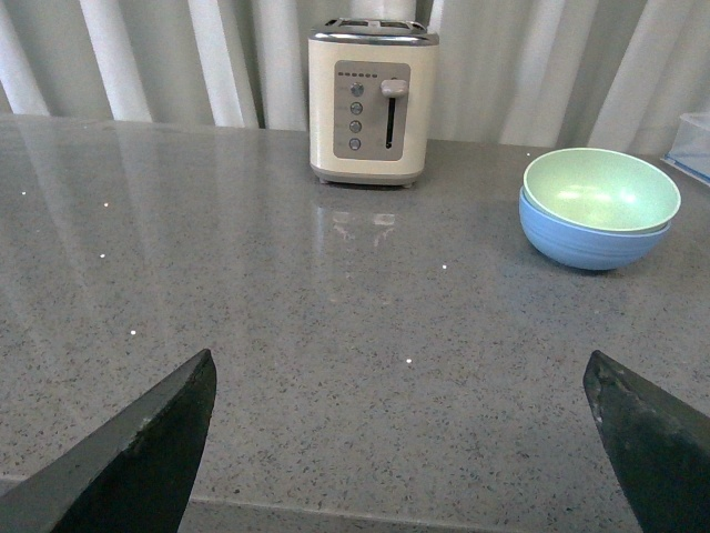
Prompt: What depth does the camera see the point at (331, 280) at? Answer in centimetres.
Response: 40.1 centimetres

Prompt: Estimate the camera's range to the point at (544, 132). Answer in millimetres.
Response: 742 millimetres

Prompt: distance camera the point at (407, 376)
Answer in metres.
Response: 0.299 metres

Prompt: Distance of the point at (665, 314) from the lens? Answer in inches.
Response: 14.7 inches

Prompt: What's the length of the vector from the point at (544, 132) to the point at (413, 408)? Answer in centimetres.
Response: 63.3 centimetres

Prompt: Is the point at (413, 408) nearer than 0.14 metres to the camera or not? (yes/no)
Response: No

